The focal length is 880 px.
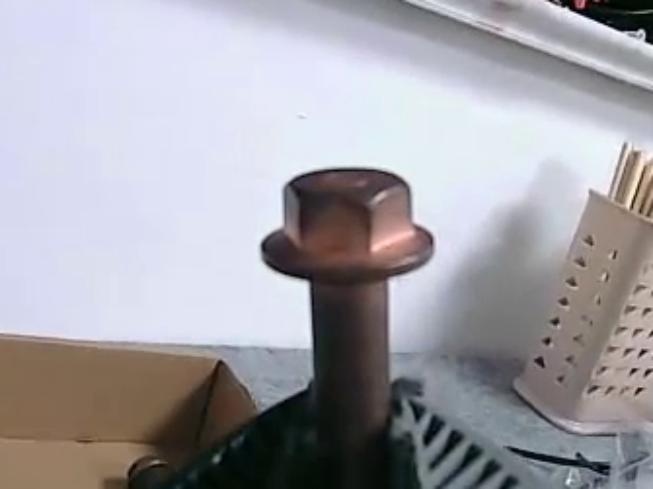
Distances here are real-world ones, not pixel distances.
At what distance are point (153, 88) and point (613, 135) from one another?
1.222ft

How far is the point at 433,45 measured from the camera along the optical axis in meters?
0.563

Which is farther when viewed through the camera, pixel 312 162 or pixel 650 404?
pixel 650 404

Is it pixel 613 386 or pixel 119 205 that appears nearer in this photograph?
pixel 119 205

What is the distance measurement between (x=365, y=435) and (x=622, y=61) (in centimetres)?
58.7

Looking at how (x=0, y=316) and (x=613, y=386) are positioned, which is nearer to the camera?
(x=0, y=316)

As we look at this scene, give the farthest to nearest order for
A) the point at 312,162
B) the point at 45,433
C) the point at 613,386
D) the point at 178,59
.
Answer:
the point at 613,386 > the point at 312,162 > the point at 178,59 > the point at 45,433

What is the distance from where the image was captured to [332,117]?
54.4cm

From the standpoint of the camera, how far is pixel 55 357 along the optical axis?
15.42 inches

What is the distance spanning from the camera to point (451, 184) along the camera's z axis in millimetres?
614

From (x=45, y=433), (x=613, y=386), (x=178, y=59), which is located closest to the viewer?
(x=45, y=433)

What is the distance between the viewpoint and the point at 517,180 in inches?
25.38

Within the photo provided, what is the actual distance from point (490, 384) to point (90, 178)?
0.328m

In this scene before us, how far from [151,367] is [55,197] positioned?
12.1cm

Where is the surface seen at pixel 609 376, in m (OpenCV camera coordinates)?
(0.201, 0.094, 0.611)

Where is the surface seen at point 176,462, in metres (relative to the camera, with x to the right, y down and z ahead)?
(-0.070, 0.102, 0.413)

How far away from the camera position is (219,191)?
525 millimetres

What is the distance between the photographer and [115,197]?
0.494m

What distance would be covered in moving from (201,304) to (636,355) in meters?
0.309

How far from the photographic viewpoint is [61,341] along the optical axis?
393 mm

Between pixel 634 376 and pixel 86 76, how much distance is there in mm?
423

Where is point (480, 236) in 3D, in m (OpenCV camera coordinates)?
(0.114, -0.006, 0.648)

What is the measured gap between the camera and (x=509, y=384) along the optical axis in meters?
0.659
